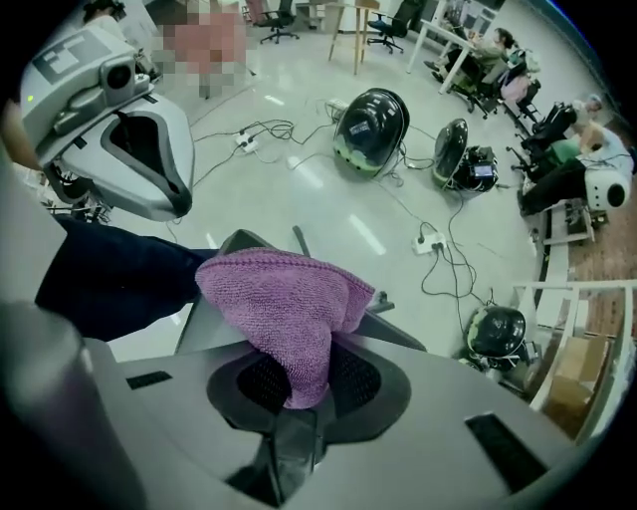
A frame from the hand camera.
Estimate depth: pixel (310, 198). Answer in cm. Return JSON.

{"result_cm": 78.5}

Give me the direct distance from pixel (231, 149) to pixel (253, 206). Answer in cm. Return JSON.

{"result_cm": 49.8}

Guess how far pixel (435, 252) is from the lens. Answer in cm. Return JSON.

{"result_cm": 74.3}

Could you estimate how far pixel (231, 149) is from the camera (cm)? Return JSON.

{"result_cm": 82.2}

